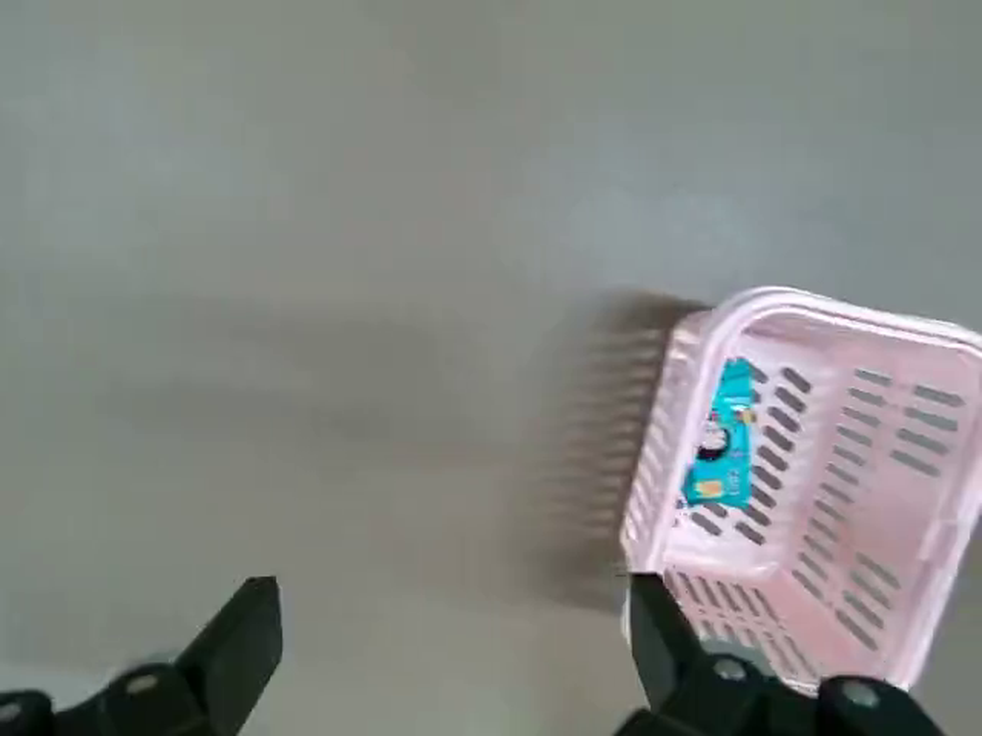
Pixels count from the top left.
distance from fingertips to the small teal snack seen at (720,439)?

Close to 388mm.

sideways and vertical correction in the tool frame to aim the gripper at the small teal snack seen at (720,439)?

The gripper should go 195mm to the right and 41mm down.

